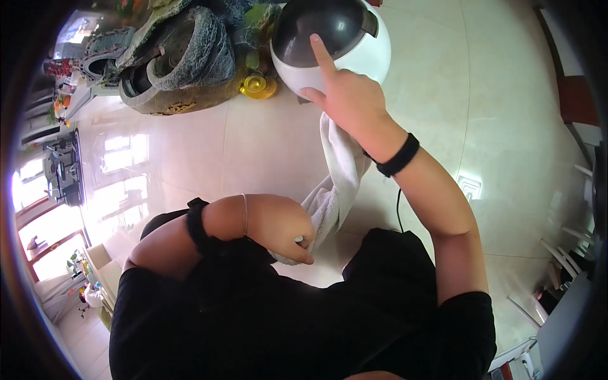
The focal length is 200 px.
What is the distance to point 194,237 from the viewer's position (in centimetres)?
19.5

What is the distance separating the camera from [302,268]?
0.672m

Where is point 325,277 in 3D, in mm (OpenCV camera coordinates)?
(55, 330, 683)

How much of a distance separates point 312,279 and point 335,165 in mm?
490

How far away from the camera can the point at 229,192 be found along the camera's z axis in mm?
708

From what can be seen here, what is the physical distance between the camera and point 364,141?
9.54 inches

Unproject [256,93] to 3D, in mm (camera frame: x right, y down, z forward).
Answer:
(-162, -285, 511)

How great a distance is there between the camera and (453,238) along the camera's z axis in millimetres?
211

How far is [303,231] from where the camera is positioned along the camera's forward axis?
24.2 centimetres

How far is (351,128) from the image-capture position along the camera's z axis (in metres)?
0.244

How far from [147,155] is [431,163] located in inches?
204.01

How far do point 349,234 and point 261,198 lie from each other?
489 mm

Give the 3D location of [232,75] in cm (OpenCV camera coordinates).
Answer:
(-17.2, -25.2, 34.9)

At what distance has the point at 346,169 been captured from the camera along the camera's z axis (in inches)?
14.17

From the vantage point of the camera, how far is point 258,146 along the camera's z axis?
626 mm
